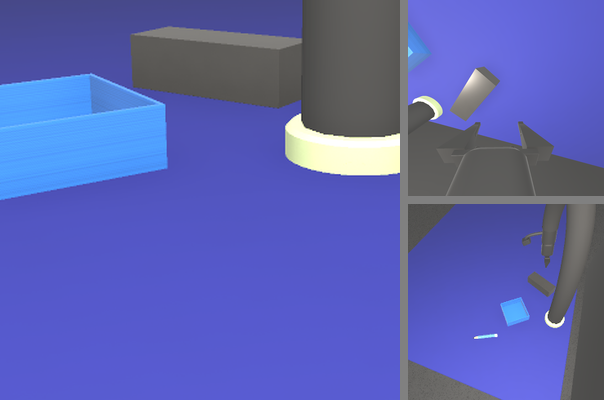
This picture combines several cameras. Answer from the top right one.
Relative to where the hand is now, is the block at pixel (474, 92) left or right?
Left.
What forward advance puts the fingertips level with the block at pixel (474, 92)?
6.0 cm.
